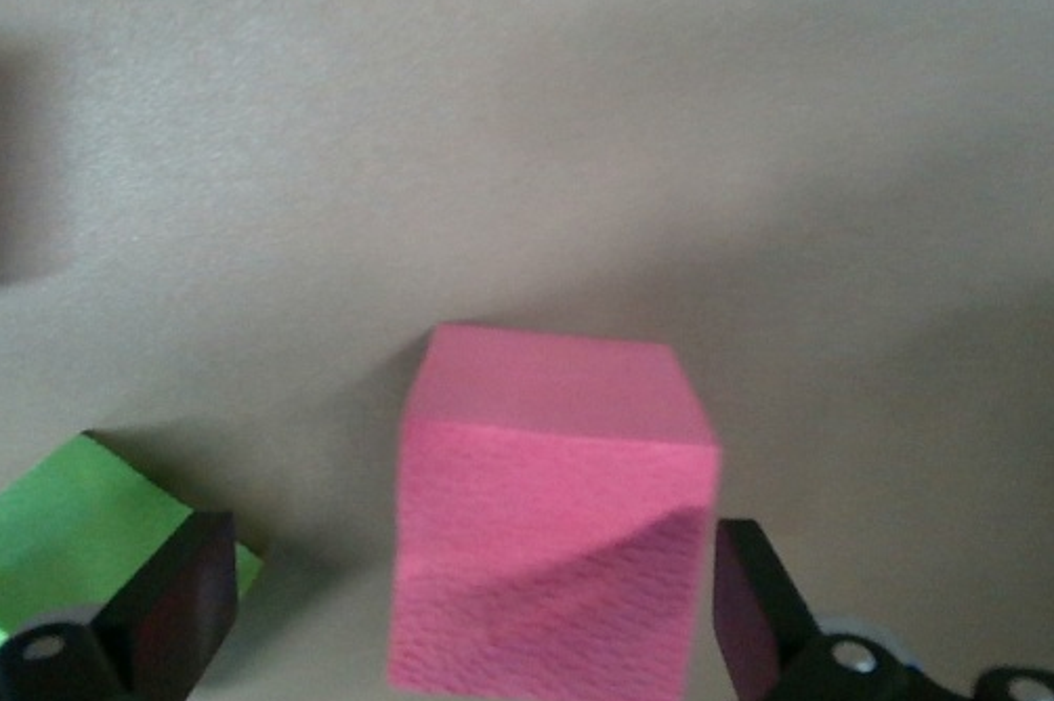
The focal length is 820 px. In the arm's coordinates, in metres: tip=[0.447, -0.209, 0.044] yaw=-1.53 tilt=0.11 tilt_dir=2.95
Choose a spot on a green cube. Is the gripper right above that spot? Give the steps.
Green cube: pixel (28, 546)
Where the gripper would land: (476, 560)
Error right in the image ≈ -0.100 m
Error up in the image ≈ -0.004 m
Image right, in the arm's axes = (cos(yaw), sin(yaw)) = (cos(-1.53), sin(-1.53)) = (0.041, -0.999)
Image up, in the arm's axes = (-sin(yaw), cos(yaw)) = (0.999, 0.041)
Move = error right × image right + error up × image up = -0.100 × (0.041, -0.999) + (-0.004) × (0.999, 0.041) = (-0.008, 0.100) m
Target = tip + move = (0.447, -0.209) + (-0.008, 0.100) = (0.439, -0.109) m
Distance to move = √((-0.008)² + 0.100²) = 0.100 m
Lined up (within 0.02 m)? 0.100 ≥ 0.02, so no
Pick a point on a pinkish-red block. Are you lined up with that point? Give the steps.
Pinkish-red block: pixel (555, 546)
Where the gripper would land: (476, 560)
Error right in the image ≈ 0.016 m
Error up in the image ≈ 0.008 m
Image right, in the arm's axes = (cos(yaw), sin(yaw)) = (cos(-1.53), sin(-1.53)) = (0.041, -0.999)
Image up, in the arm's axes = (-sin(yaw), cos(yaw)) = (0.999, 0.041)
Move = error right × image right + error up × image up = 0.016 × (0.041, -0.999) + 0.008 × (0.999, 0.041) = (0.009, -0.016) m
Target = tip + move = (0.447, -0.209) + (0.009, -0.016) = (0.456, -0.225) m
Distance to move = √(0.009² + (-0.016)²) = 0.018 m
Lined up (within 0.02 m)? 0.018 < 0.02, so yes
